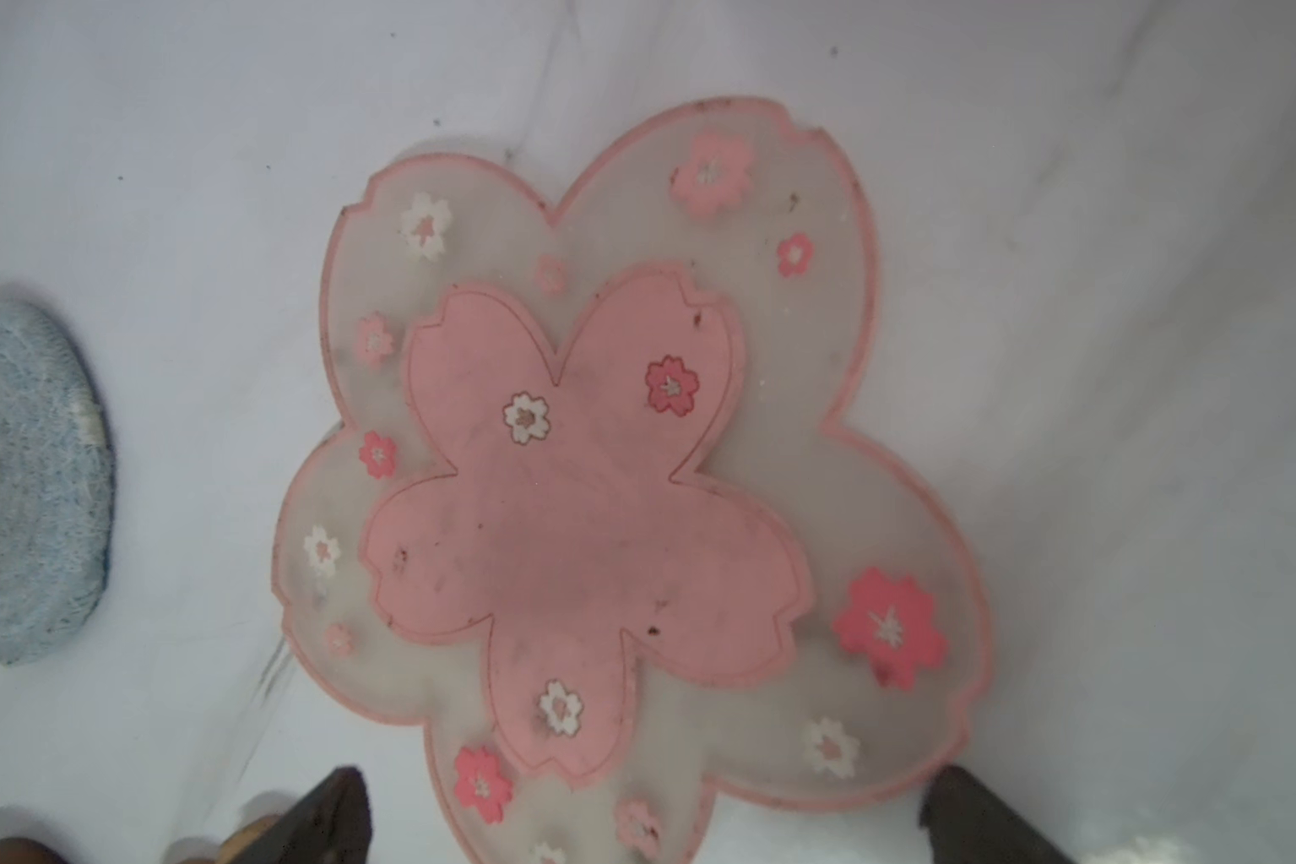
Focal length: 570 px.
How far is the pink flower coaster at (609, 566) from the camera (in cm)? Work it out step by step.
Physical span ≈ 13.3 cm
Opposite edges: (503, 170), (701, 839)
Span in pixels = sqrt((701 - 503)^2 + (839 - 170)^2) = 698 px
Depth = focal length * physical span / span in pixels = 570 * 13.3 / 698 = 10.9 cm
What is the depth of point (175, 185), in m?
0.153
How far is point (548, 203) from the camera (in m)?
0.116
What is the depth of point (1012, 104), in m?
0.089
